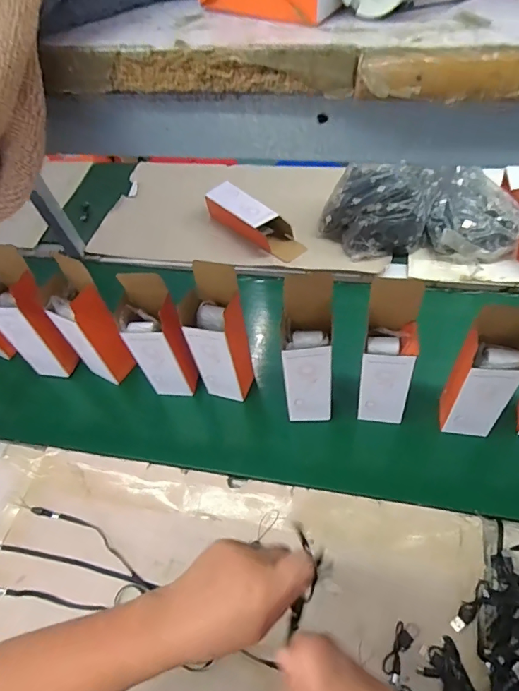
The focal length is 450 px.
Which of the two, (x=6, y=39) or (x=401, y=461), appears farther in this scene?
(x=401, y=461)

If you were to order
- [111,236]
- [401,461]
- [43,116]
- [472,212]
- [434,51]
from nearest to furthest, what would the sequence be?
1. [434,51]
2. [43,116]
3. [401,461]
4. [472,212]
5. [111,236]

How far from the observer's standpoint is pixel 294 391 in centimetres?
63.1

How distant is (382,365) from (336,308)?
0.293 meters

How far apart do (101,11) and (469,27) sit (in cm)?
14.7

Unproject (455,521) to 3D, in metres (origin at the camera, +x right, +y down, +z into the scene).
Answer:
(0.252, 0.226, 0.576)

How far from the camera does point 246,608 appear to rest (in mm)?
328

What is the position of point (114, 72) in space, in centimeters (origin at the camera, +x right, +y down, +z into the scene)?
(-5.7, -10.7, 17.5)

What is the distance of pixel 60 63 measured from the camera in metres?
0.176

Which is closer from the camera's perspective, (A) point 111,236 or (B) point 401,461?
(B) point 401,461

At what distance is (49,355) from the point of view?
0.764 metres

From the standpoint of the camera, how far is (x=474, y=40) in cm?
14.7

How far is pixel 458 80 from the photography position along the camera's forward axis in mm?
149

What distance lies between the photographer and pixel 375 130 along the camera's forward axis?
0.581 ft

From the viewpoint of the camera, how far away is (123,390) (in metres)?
0.801

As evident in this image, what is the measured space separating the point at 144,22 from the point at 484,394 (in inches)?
21.17

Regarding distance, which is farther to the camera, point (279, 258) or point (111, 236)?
point (111, 236)

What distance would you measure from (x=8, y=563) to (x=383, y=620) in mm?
496

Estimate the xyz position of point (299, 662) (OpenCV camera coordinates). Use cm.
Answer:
(2.7, 21.8, 31.2)

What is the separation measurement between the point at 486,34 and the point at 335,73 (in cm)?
5.1

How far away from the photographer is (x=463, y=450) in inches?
28.30

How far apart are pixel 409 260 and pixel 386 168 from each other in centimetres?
17.1

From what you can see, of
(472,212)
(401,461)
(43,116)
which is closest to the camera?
(43,116)
